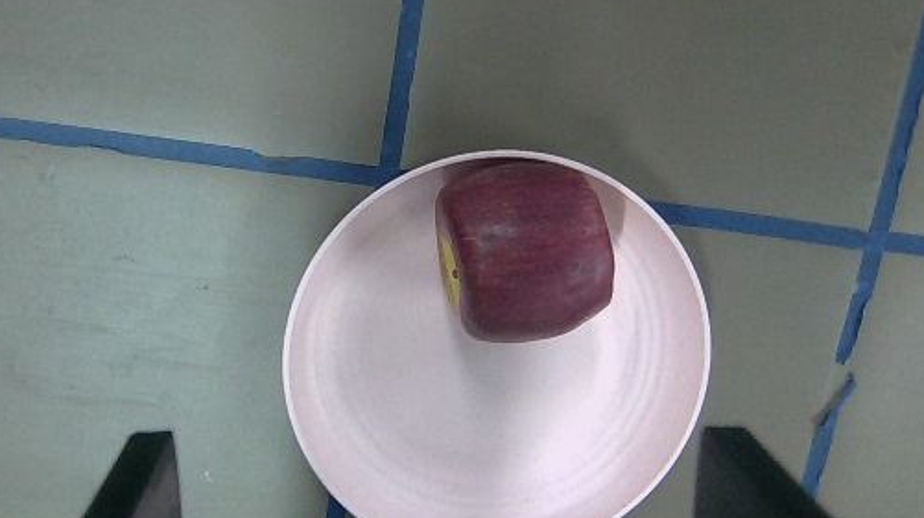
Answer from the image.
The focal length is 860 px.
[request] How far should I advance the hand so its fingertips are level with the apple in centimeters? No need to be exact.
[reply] about 18cm
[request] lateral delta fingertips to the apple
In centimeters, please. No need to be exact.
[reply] 5cm to the right
